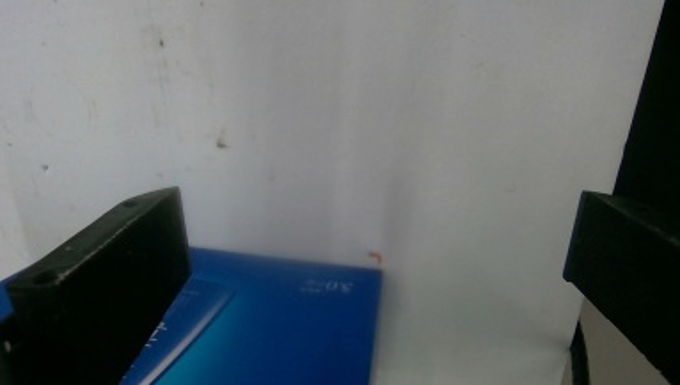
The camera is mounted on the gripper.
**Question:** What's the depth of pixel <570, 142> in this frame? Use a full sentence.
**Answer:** The depth of pixel <570, 142> is 9.2 inches.

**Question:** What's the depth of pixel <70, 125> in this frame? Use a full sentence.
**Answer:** The depth of pixel <70, 125> is 11.2 inches.

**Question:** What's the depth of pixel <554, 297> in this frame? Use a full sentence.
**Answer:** The depth of pixel <554, 297> is 10.7 inches.

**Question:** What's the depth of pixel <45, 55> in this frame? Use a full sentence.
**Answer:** The depth of pixel <45, 55> is 10.6 inches.

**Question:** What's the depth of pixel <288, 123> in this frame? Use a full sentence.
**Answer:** The depth of pixel <288, 123> is 10.1 inches.

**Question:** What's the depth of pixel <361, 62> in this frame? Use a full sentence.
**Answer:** The depth of pixel <361, 62> is 9.3 inches.

